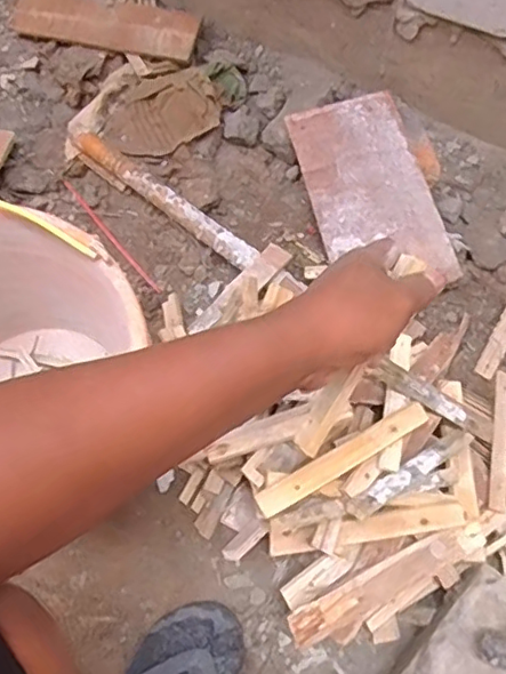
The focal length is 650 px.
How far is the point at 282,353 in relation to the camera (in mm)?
343

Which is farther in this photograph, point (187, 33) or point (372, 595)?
point (187, 33)

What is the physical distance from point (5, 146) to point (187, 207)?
30.1 cm

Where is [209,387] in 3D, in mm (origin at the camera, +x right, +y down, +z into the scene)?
(-22, 25, 326)

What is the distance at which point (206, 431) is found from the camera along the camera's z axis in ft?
1.123

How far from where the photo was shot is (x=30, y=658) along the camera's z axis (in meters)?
0.308

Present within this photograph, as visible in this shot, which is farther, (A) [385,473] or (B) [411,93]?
(B) [411,93]

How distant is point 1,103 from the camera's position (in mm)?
1045

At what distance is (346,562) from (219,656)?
0.159m

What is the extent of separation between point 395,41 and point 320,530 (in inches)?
27.47

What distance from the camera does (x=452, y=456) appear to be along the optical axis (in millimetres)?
722

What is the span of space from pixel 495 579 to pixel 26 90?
0.978 metres

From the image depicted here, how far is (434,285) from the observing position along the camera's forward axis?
16.60 inches

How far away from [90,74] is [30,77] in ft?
0.351

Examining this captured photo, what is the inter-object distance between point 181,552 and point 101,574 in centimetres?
9.5

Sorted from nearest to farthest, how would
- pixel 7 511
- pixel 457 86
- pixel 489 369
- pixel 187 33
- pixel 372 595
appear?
1. pixel 7 511
2. pixel 372 595
3. pixel 489 369
4. pixel 457 86
5. pixel 187 33

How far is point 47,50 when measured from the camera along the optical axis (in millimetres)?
1076

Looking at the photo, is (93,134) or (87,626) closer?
(87,626)

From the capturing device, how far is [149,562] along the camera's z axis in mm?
742

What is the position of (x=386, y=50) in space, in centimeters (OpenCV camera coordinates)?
(20.0, -42.8, 95.6)

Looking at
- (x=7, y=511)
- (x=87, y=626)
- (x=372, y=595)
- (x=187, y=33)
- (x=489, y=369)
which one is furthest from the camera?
(x=187, y=33)

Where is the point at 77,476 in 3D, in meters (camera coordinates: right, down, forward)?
(-0.080, 0.064, 0.299)

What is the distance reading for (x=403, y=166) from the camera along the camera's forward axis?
0.935 m
